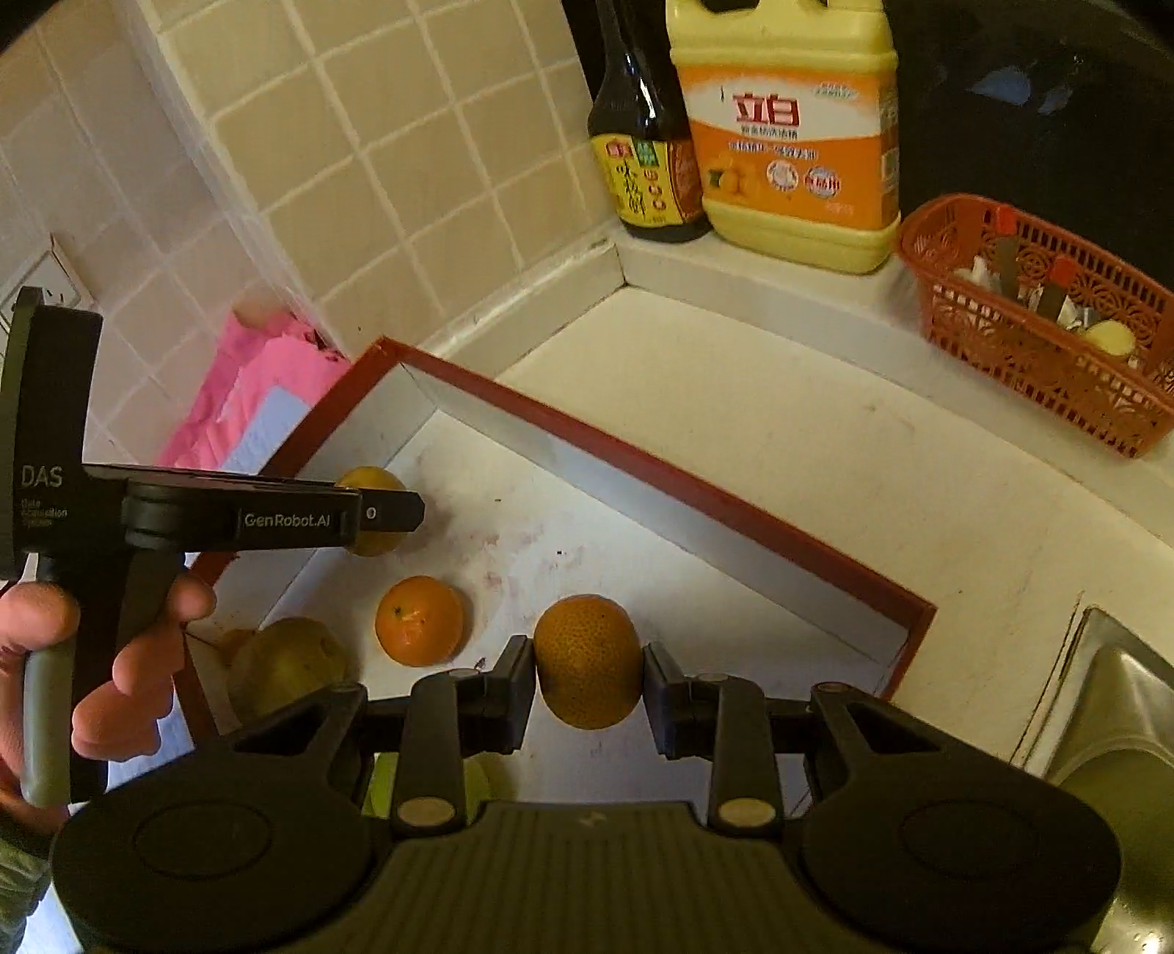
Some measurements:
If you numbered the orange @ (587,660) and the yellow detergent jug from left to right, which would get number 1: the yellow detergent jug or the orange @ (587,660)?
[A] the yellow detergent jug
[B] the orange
B
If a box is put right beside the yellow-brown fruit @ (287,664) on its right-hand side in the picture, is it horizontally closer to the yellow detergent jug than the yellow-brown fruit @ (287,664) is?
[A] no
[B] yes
B
